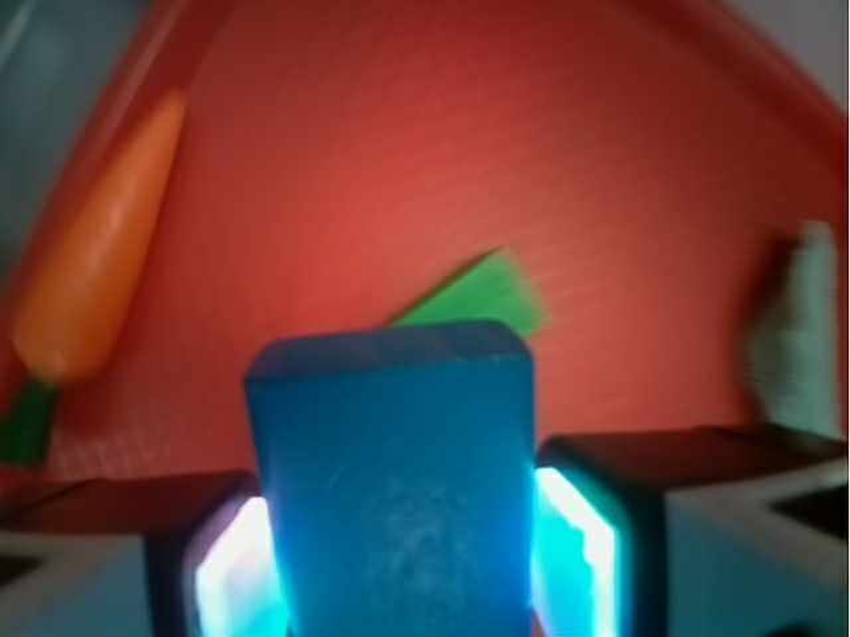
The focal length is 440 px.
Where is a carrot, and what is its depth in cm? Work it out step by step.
Pixel: (75, 308)
Endpoints: (46, 380), (155, 106)
Size in pixels = sqrt((155 - 46)^2 + (380 - 106)^2) = 295 px
True size: about 9.6 cm
Distance = focal length * true size / size in pixels = 440 * 9.6 / 295 = 14.3 cm
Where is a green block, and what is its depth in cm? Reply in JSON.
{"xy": [494, 291], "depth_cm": 15.2}
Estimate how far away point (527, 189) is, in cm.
15.2
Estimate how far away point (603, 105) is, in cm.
15.1
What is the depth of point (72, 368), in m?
0.136
